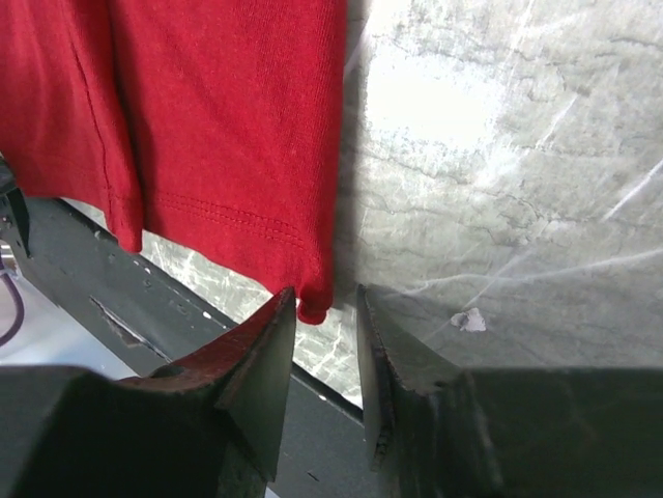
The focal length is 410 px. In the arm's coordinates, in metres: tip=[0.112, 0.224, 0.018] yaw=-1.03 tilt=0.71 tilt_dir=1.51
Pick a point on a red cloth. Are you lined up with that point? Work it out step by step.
Red cloth: at (184, 116)
Spot straight below the gripper: (327, 295)
Error right in the picture: about -0.076 m
Error up in the picture: about 0.055 m
Picture right, in the arm's axes = (cos(yaw), sin(yaw)) = (cos(-1.03), sin(-1.03)) = (0.515, -0.857)
Picture up, in the arm's axes = (-sin(yaw), cos(yaw)) = (0.857, 0.515)
Move = error right * picture right + error up * picture up = -0.076 * (0.515, -0.857) + 0.055 * (0.857, 0.515) = (0.008, 0.093) m
Target = tip + move = (0.112, 0.224) + (0.008, 0.093) = (0.120, 0.317) m
Length of the move = sqrt(0.008^2 + 0.093^2) = 0.093 m
Lined up (within 0.02 m)? 0.093 >= 0.02, so no
